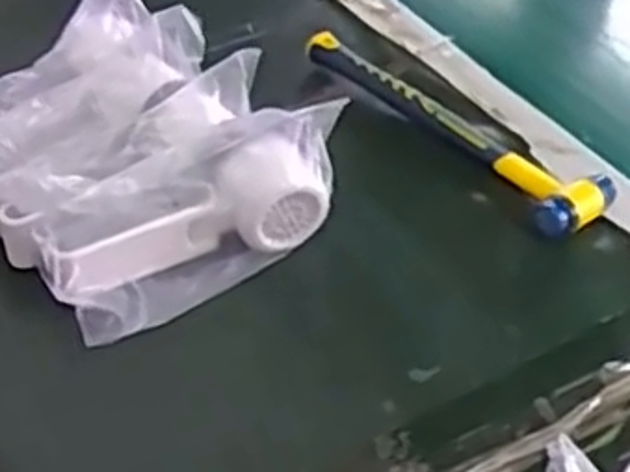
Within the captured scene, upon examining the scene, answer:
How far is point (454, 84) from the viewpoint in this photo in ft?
2.616

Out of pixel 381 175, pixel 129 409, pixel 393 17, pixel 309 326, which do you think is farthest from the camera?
pixel 393 17

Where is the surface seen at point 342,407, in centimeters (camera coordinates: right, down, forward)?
(1.4, 9.1, 58.1)

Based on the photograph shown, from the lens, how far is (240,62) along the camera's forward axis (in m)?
0.670

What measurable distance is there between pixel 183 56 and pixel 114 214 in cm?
14.3

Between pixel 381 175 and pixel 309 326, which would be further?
pixel 381 175

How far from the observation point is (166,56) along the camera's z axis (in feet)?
2.262

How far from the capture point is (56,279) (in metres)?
0.592

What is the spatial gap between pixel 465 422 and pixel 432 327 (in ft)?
0.223

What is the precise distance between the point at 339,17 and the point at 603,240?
0.925 feet

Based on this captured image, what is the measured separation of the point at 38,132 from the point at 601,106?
1714 mm

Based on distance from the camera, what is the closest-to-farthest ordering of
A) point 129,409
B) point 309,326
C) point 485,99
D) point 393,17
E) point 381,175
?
point 129,409, point 309,326, point 381,175, point 485,99, point 393,17

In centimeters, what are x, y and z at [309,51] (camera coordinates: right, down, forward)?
(-0.4, -13.7, 80.4)

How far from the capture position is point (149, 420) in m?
0.566

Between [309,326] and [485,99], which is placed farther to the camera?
[485,99]

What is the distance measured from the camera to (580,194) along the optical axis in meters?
0.688

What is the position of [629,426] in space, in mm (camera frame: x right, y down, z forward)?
(158, 96, 571)

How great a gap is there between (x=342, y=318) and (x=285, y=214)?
0.070 metres

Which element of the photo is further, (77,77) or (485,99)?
(485,99)

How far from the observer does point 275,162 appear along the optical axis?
622 mm

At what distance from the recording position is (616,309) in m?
0.646

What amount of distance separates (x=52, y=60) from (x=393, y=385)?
0.962 ft

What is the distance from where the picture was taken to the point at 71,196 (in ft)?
1.930
